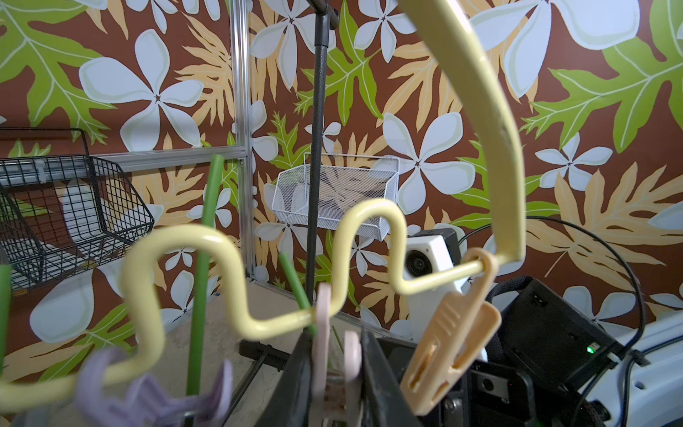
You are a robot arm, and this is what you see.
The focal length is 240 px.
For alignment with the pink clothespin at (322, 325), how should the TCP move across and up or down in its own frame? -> Translate 0.2 inches left and 0.8 inches up.
